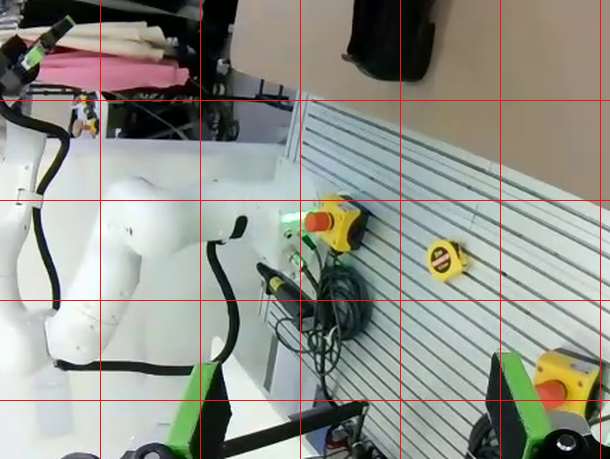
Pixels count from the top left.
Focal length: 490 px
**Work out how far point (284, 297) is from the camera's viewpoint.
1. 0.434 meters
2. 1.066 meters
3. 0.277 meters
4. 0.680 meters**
2. 1.066 meters

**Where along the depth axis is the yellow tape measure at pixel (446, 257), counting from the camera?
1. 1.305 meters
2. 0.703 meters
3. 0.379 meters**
2. 0.703 meters

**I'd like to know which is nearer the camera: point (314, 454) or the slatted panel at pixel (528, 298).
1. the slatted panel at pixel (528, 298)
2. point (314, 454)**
1. the slatted panel at pixel (528, 298)

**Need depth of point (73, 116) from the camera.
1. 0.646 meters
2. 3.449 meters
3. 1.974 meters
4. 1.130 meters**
2. 3.449 meters

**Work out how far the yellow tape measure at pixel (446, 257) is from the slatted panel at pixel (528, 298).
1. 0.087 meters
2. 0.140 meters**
2. 0.140 meters

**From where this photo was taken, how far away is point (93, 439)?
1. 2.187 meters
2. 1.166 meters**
1. 2.187 meters

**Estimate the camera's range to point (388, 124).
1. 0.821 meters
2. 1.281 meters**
1. 0.821 meters

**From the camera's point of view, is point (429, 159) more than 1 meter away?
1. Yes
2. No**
2. No

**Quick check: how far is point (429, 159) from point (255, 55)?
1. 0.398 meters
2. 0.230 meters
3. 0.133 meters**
1. 0.398 meters

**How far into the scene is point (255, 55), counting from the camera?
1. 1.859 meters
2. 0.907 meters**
2. 0.907 meters

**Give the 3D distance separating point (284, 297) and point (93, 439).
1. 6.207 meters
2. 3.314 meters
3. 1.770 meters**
3. 1.770 meters

